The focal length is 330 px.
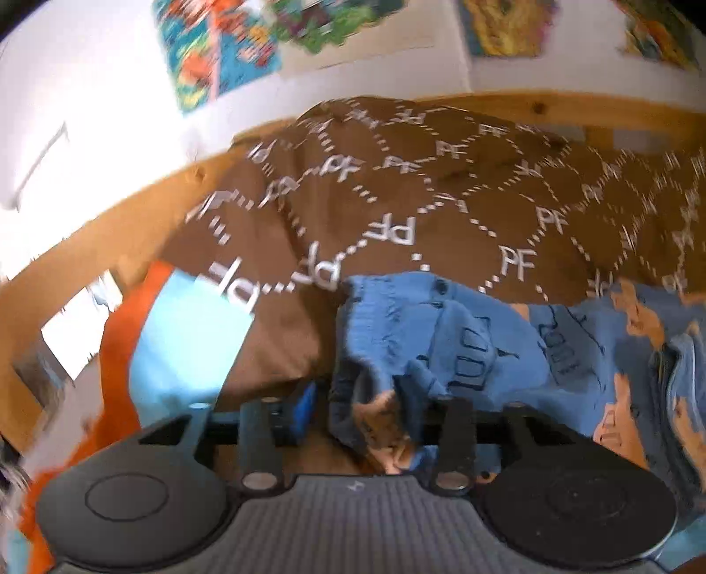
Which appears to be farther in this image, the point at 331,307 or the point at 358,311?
the point at 331,307

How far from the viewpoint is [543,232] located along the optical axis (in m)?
0.242

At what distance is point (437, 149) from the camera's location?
1.019ft

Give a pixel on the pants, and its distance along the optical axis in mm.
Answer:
(463, 348), 161 mm

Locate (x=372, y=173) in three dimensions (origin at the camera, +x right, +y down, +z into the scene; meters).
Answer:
(0.012, -0.110, 0.258)

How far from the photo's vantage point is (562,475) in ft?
0.176

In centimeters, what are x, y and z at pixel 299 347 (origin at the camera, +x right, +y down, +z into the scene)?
(-3.1, 2.2, 17.2)

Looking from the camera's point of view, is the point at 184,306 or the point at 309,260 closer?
the point at 184,306

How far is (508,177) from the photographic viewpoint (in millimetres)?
302

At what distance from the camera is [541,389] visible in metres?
0.149

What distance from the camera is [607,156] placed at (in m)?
0.327

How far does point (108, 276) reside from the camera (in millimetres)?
245

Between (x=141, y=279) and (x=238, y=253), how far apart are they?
0.606ft

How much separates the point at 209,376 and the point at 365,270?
0.372ft

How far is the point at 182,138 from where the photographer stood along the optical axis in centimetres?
56.7

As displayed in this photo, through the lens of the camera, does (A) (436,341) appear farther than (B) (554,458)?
Yes

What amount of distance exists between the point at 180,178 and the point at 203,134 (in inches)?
12.42

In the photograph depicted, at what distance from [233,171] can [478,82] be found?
417mm
